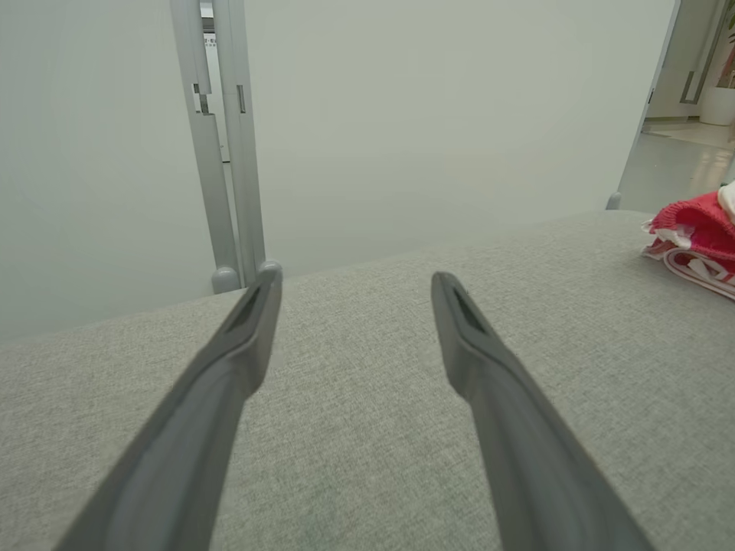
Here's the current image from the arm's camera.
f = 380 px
1. How far does the camera sit from the grey post at pixel <222, 154>, in centimetres?
49.8 centimetres.
2. Is it the case that the point at <628, 26> is closer to the camera than the point at <403, 392>?
No.
3. What's the distance to the point at <698, 417> from the camera position, in centimetres?
18.9 centimetres.
